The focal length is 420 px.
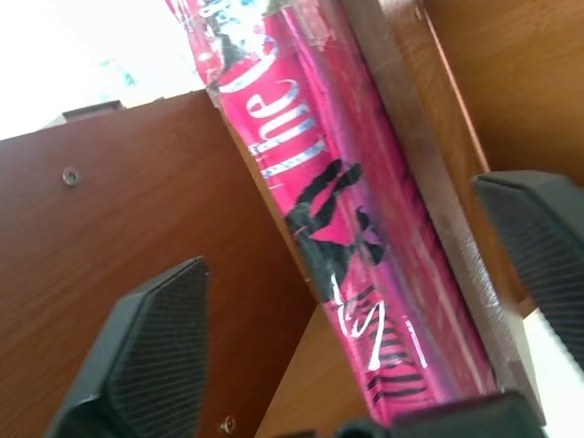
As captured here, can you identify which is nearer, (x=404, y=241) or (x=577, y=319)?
(x=577, y=319)

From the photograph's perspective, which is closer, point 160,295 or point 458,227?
point 160,295

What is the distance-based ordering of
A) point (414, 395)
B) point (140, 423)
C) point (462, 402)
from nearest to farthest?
point (462, 402), point (140, 423), point (414, 395)

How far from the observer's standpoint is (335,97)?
0.099 m

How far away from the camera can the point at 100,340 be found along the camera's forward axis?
78 mm

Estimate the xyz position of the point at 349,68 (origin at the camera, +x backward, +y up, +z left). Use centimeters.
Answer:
(-10.6, 3.8, -1.5)

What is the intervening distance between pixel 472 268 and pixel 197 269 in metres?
0.077

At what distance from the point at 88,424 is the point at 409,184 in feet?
0.299

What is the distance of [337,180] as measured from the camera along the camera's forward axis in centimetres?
10.1

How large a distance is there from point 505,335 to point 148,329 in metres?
0.095

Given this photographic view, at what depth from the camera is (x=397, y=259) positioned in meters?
0.106

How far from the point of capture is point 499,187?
90 millimetres

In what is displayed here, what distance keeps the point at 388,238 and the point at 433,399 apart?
41 mm

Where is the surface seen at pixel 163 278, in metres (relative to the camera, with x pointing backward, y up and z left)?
(-0.094, -0.013, 0.029)

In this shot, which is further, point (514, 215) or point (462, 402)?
point (514, 215)

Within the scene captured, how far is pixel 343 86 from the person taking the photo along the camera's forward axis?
0.331ft

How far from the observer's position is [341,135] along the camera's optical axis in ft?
0.326

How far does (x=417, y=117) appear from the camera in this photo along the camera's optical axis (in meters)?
0.120

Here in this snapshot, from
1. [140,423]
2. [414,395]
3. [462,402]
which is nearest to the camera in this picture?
[462,402]

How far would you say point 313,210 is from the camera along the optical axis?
0.338ft

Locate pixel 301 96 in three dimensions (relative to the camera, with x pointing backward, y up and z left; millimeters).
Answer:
(-96, 28, -2)

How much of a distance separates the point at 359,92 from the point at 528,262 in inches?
2.19

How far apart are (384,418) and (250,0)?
0.113 metres
